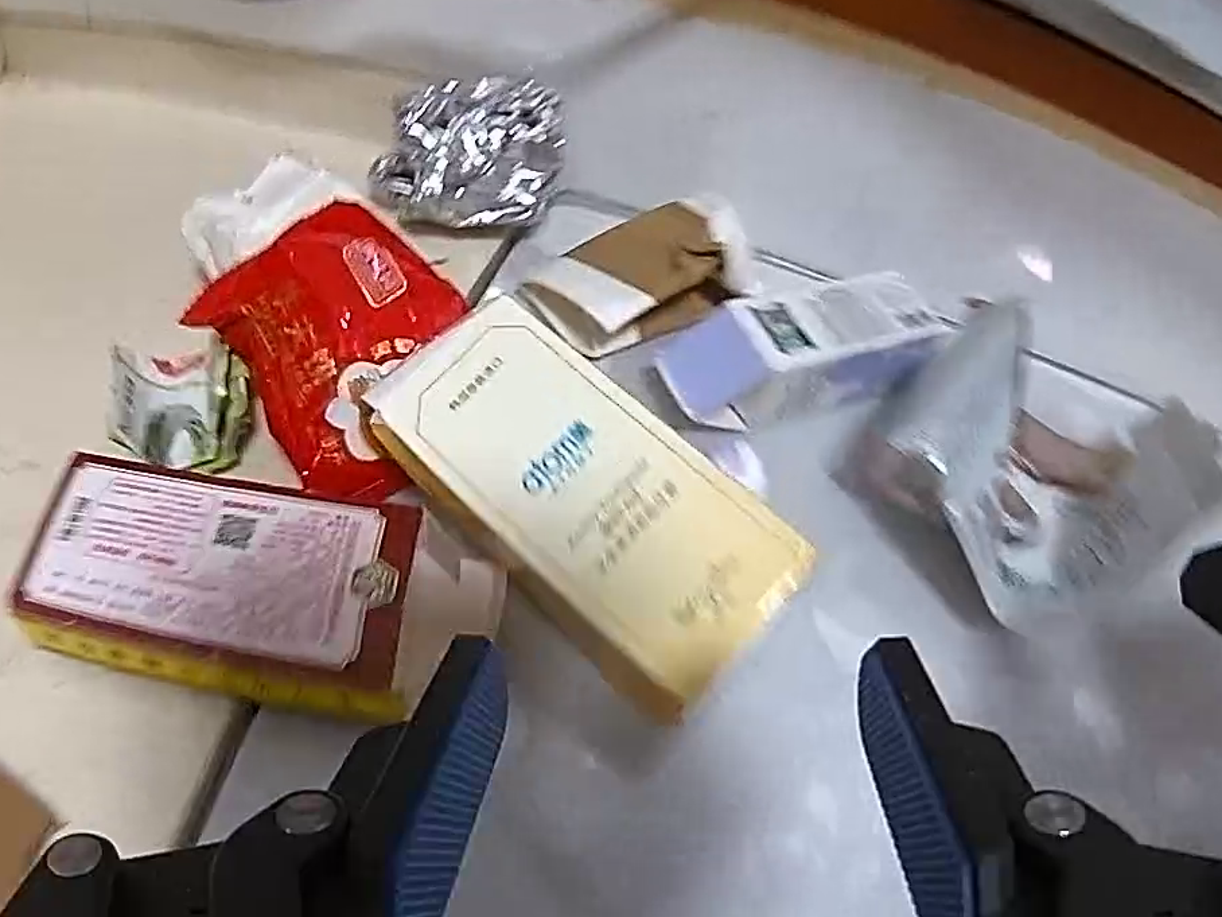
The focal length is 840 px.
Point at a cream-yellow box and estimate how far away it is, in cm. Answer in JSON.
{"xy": [594, 506], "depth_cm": 21.8}
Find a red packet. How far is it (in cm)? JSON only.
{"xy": [331, 338], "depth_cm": 25.5}
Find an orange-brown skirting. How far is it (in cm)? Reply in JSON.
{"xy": [1171, 121], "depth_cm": 30.1}
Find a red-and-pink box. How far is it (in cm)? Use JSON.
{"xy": [217, 574], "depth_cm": 20.8}
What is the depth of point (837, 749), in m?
0.253
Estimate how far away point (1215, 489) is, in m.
0.274
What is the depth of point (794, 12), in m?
0.314
